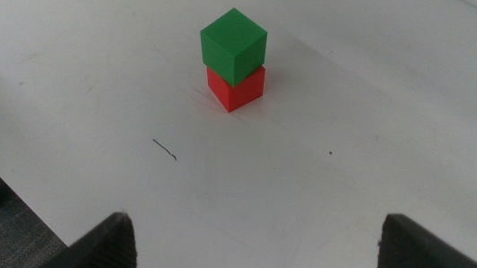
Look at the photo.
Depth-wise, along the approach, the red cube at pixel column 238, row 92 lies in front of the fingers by 34.6 centimeters.
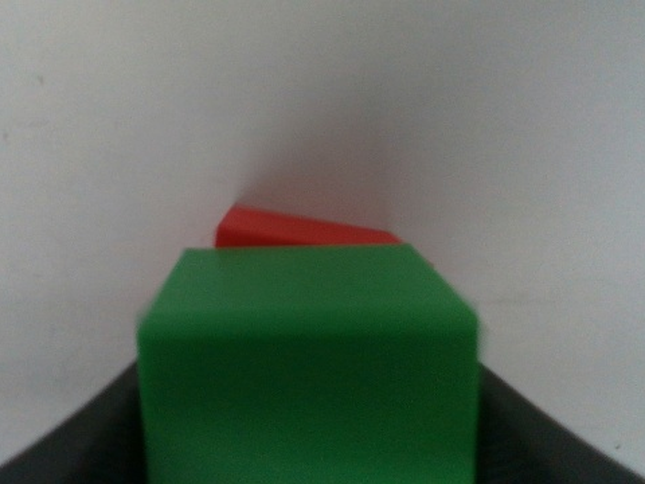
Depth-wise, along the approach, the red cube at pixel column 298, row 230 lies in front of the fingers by 6.3 centimeters.
